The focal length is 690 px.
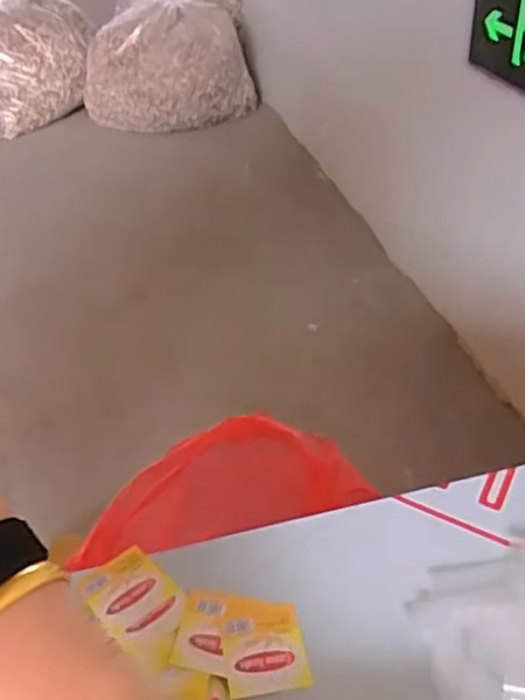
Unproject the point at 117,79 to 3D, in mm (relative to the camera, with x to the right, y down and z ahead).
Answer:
(-444, -826, 2057)

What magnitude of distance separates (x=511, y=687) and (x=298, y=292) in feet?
3.752

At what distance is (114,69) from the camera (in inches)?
81.67

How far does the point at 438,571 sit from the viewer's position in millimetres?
382

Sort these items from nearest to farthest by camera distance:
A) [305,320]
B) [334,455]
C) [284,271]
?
[334,455], [305,320], [284,271]

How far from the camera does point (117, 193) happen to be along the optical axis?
182.0cm

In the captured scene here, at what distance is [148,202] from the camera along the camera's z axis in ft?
5.783

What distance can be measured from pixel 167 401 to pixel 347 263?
1.748 feet

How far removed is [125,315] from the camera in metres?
1.376

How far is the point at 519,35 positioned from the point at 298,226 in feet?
2.606

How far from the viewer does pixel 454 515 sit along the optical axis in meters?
0.410

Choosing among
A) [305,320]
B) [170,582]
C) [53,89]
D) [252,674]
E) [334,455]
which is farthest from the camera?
[53,89]

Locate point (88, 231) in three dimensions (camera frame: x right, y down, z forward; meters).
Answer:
(-0.427, -0.291, 1.675)

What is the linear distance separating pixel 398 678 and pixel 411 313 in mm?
1069

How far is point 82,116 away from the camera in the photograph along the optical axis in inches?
89.43

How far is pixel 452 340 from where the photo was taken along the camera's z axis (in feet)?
4.225

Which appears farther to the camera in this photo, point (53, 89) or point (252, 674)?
point (53, 89)

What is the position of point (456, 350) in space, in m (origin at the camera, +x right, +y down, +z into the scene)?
(0.353, -0.001, 1.274)

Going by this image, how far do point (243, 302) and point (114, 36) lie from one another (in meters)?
1.313

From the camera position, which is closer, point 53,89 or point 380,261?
point 380,261

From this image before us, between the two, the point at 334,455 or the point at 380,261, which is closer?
the point at 334,455

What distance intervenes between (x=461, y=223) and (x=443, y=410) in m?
0.621

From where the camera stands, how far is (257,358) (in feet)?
4.263
